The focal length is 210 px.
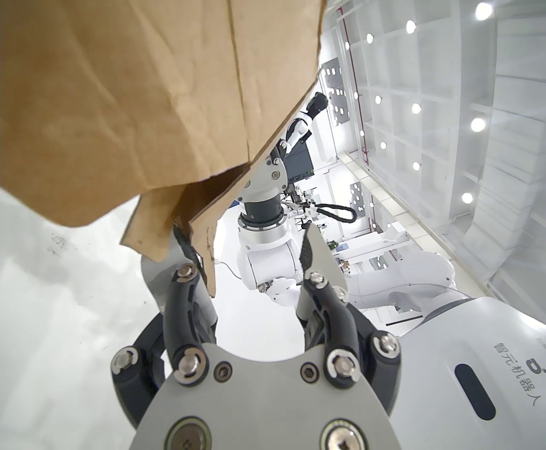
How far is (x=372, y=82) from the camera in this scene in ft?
17.70

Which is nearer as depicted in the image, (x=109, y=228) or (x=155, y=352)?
(x=155, y=352)

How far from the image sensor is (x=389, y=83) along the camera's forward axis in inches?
190.68

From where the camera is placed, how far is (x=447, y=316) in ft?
1.07

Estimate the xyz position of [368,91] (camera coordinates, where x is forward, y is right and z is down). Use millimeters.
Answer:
(5716, 2968, -4027)

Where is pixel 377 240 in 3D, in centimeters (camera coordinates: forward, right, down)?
(641.1, 353.0, 33.5)

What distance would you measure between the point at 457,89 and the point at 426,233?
3.51m

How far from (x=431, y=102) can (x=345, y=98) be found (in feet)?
9.98

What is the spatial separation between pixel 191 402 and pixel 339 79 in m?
8.05

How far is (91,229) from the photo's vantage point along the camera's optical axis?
271 millimetres

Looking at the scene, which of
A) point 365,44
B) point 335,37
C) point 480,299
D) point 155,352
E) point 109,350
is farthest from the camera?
point 335,37

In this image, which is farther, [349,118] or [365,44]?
[349,118]

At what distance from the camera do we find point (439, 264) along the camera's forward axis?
0.42 metres

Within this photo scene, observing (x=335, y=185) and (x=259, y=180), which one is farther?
(x=335, y=185)

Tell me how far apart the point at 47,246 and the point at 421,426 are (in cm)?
52.3

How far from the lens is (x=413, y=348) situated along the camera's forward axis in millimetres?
324

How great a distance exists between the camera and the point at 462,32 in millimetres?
2762

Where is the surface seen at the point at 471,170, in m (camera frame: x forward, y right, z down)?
(3.751, 4.056, -1.189)

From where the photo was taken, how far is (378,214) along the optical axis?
22.068 feet

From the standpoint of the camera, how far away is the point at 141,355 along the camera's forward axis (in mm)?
70

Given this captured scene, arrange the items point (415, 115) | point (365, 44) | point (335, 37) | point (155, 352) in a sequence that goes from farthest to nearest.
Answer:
point (335, 37), point (365, 44), point (415, 115), point (155, 352)

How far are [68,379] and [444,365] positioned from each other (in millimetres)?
477

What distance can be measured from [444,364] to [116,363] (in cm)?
40.5
